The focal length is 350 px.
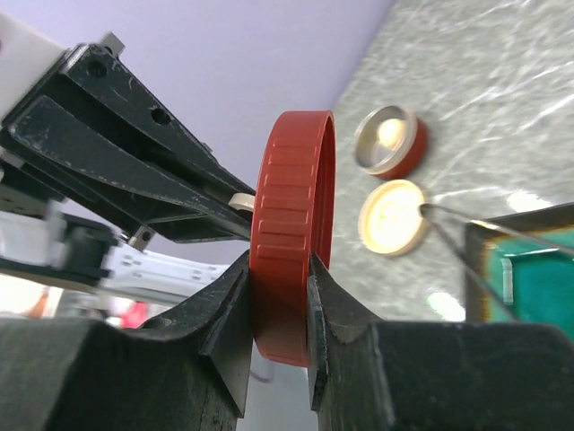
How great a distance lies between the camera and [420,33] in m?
0.643

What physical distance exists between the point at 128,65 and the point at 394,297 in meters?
0.629

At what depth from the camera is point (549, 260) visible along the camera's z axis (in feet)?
1.148

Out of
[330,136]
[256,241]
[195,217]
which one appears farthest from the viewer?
[195,217]

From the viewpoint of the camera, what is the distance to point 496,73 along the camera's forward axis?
48.3 cm

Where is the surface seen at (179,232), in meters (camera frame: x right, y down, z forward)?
(-0.068, 0.011, 0.211)

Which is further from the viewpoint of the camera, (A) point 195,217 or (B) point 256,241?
(A) point 195,217

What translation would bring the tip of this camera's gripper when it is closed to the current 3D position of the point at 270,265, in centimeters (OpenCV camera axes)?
(-0.3, -0.1, -2.7)

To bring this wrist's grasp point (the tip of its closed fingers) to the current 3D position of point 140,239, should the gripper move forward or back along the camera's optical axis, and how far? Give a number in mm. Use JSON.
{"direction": "forward", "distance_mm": 62}

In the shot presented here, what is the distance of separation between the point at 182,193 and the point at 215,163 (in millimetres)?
22

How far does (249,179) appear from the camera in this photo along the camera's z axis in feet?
2.794

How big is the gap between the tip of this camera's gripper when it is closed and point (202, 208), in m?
0.050

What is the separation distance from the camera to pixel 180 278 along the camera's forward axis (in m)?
0.558

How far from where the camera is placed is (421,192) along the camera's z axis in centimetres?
50.9

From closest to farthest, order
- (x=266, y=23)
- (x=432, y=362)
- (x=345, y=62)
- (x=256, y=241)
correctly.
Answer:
1. (x=432, y=362)
2. (x=256, y=241)
3. (x=266, y=23)
4. (x=345, y=62)

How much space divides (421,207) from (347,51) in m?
0.466

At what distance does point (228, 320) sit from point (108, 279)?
0.503 m

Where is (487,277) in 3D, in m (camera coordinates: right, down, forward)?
(0.216, 0.071, 0.390)

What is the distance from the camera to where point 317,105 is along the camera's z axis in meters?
0.823

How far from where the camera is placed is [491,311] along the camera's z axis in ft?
1.228

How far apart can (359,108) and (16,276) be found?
641 millimetres

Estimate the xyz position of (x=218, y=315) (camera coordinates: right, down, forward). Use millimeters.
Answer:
(-18, 24, 83)

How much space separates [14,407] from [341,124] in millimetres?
774

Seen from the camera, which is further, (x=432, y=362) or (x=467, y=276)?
(x=467, y=276)

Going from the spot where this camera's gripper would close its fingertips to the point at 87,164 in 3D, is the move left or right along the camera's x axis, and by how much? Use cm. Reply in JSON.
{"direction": "left", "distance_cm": 8.7}

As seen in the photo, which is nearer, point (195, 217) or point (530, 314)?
point (195, 217)

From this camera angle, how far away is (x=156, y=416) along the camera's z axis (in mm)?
29
